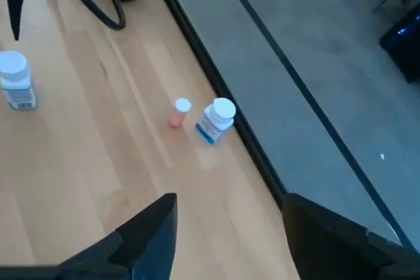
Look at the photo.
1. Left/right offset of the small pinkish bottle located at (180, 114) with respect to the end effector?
left 43 millimeters
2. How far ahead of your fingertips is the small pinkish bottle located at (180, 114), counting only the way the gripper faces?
385 millimeters
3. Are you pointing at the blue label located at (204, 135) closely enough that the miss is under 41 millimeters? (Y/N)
N
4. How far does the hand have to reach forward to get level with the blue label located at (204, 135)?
415 millimeters
